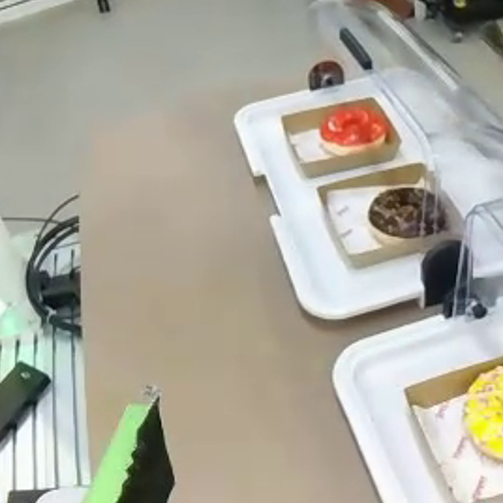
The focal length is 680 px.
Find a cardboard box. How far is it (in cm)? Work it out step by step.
Pixel: (361, 248)
Edge pixels: (330, 230), (446, 198)
Apparent size = √((446 - 330)² + (230 - 198)²) = 120 px
True size ≈ 14.0 cm
Distance from the camera = focal length × true size / apparent size = 680 × 14.0 / 120 = 79.3 cm
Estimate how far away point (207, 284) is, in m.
0.78
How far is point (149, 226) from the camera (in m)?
0.87
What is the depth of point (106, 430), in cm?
63.9
